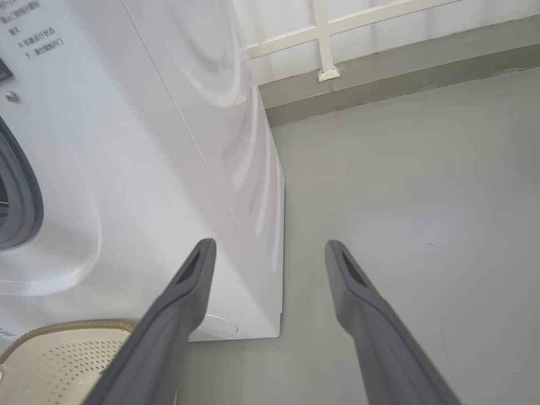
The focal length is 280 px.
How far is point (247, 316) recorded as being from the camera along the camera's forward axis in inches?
14.46

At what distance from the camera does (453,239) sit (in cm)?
47.5

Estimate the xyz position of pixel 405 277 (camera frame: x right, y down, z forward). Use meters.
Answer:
(0.222, 0.124, 0.450)

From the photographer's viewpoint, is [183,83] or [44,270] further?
[44,270]

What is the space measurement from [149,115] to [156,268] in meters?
0.180

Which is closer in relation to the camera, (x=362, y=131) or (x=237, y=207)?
(x=237, y=207)

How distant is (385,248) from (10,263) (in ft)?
1.909

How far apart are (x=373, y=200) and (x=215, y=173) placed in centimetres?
42.7

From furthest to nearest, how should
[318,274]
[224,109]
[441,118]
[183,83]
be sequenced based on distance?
[441,118], [318,274], [224,109], [183,83]

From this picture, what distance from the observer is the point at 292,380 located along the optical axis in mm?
384

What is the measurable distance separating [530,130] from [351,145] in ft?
1.310

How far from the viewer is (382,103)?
902 mm

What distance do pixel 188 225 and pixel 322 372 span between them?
0.962ft

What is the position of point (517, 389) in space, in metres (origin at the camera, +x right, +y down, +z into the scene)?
(0.286, 0.216, 0.304)

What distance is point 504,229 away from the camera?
1.505 feet

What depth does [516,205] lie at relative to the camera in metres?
0.487

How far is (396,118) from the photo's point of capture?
0.815m

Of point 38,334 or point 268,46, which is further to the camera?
point 268,46

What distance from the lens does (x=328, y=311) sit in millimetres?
444

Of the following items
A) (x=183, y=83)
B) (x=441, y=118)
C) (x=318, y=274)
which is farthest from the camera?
(x=441, y=118)

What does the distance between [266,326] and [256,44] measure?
853mm

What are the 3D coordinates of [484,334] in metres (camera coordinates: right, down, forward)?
(0.283, 0.174, 0.357)

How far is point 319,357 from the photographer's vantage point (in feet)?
1.300
